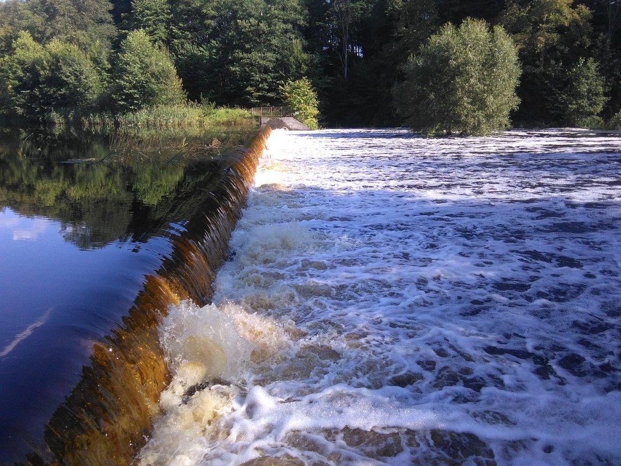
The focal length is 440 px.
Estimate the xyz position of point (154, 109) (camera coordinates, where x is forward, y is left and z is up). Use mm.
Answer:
(25125, 8858, 7053)

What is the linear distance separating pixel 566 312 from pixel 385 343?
1.72 meters

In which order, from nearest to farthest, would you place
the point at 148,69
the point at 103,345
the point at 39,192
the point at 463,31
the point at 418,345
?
1. the point at 103,345
2. the point at 418,345
3. the point at 39,192
4. the point at 463,31
5. the point at 148,69

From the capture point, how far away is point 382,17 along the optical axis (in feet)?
125

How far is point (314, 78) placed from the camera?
36125 millimetres

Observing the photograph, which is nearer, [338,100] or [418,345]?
[418,345]

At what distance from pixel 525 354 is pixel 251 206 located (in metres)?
5.15

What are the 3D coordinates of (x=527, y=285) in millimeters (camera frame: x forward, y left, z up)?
(4465, -2198, -536)

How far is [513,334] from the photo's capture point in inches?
141

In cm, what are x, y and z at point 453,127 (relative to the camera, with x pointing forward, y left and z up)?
(2023, -657, 485)

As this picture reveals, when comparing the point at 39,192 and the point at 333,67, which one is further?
the point at 333,67

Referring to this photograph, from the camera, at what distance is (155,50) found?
102 ft

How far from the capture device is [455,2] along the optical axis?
3234 cm

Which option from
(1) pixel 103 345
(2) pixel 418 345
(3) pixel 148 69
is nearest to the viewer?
(1) pixel 103 345

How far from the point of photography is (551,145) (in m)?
15.8

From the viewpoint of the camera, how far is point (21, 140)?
17859 millimetres

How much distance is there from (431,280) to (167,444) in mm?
3137

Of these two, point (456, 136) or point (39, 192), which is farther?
point (456, 136)

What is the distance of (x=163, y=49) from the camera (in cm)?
3638

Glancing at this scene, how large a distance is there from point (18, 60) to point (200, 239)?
144ft

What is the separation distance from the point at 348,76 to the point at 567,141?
26429 millimetres

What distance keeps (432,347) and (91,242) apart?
3.27m

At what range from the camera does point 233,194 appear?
6.90m
